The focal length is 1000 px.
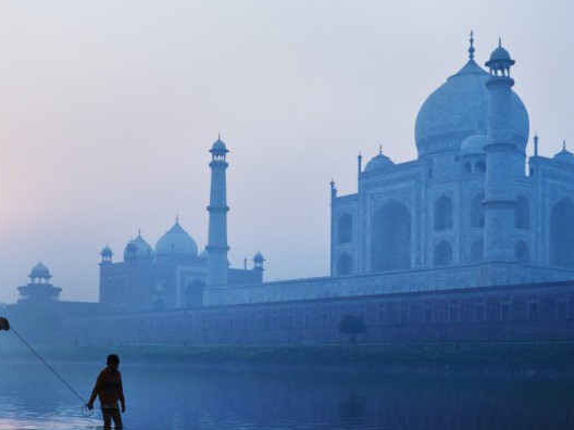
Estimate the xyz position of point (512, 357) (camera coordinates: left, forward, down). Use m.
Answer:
(-9.56, 43.11, 6.09)

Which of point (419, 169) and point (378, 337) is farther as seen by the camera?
point (419, 169)

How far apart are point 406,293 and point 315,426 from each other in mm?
40766

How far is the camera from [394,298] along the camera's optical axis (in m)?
55.7

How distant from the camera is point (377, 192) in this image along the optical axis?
70.8 meters

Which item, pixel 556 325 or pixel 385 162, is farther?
pixel 385 162

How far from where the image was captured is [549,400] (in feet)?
73.6

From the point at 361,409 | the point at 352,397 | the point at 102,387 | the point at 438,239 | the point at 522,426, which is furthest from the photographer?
the point at 438,239

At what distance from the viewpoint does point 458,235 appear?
6384cm

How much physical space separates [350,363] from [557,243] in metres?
24.3

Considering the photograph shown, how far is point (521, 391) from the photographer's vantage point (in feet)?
86.4

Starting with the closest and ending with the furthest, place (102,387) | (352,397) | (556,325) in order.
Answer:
(102,387) → (352,397) → (556,325)

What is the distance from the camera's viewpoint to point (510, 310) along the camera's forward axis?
49.6m

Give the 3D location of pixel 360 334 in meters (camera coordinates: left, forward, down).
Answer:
(-4.14, 56.78, 6.81)

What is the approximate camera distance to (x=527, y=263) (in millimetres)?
59522

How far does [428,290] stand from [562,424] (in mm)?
40180

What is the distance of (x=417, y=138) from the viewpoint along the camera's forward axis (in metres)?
70.2

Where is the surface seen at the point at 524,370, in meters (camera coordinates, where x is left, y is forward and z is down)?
(-9.39, 40.24, 6.20)

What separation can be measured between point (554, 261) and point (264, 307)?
19.4 meters

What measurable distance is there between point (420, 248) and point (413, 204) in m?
3.05

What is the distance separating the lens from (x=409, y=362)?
46.7 m

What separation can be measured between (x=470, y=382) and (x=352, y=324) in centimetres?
2421

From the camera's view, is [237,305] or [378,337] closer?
[378,337]
